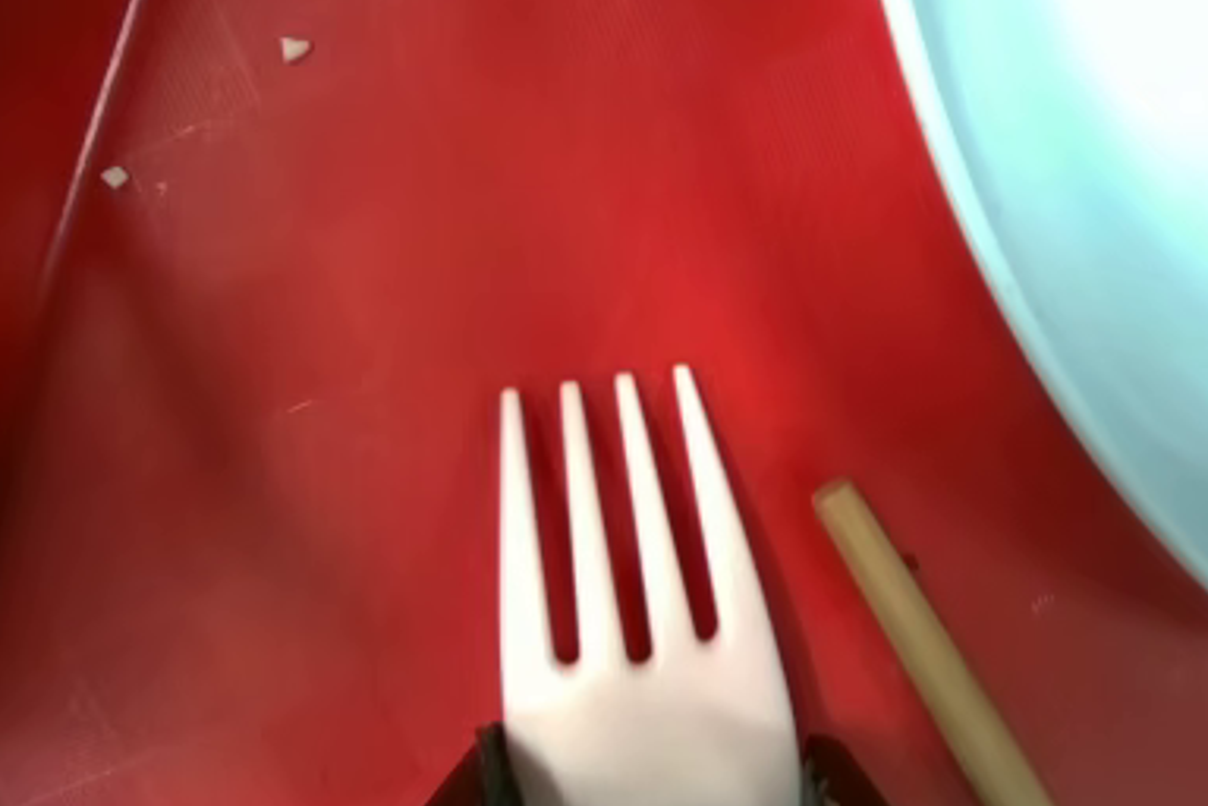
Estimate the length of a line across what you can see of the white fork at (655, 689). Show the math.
Real size ≈ 2.5 cm
Opposite edges: (503, 712), (780, 671)
Size in pixels = √((780 - 503)² + (712 - 671)²) = 280 px
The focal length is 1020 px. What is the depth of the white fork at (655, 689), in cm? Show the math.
Depth = focal length × real size / size in pixels = 1020 × 2.5 / 280 = 9.1 cm
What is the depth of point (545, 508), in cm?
9.3
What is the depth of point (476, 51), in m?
0.09
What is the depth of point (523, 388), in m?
0.09
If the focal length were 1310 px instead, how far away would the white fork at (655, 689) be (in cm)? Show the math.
Depth = focal length × real size / size in pixels = 1310 × 2.5 / 280 = 11.7 cm
